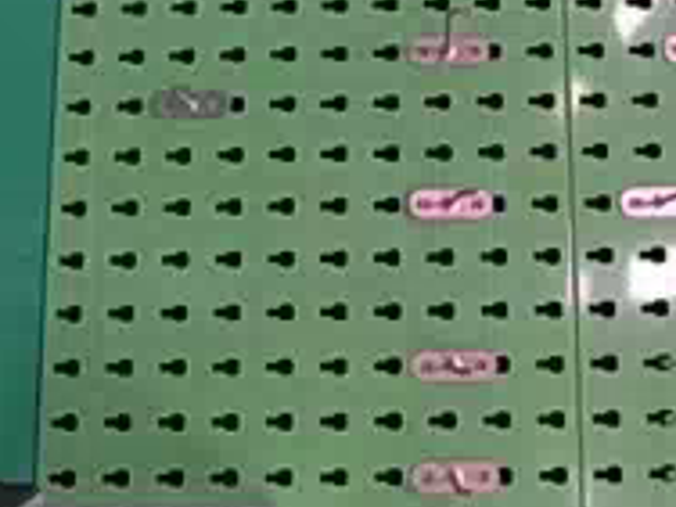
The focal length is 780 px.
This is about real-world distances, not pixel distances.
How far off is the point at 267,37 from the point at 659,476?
0.56 meters

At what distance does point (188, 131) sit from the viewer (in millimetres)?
754

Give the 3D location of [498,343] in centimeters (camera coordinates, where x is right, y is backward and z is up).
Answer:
(14.9, -71.1, -8.2)

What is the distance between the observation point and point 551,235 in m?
0.71

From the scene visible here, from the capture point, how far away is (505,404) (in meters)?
0.71

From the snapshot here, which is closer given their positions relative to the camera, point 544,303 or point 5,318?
point 5,318

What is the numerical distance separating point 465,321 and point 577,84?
25.1cm

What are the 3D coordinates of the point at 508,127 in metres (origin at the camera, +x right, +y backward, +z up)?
(0.164, -0.725, 0.120)

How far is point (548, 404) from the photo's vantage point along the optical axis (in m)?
0.70

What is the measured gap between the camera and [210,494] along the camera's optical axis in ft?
2.38

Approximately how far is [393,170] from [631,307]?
0.836ft

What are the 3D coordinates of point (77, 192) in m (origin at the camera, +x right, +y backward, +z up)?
(-0.246, -0.759, 0.059)

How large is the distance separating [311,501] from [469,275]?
0.820ft

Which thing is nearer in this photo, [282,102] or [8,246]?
[8,246]

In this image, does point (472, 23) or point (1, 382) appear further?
point (472, 23)

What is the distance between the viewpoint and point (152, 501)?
2.393 feet

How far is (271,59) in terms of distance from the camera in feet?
2.48

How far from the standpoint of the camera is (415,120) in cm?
73.4

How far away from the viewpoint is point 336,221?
2.404 ft

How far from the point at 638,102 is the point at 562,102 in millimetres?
87

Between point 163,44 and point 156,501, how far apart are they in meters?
0.43
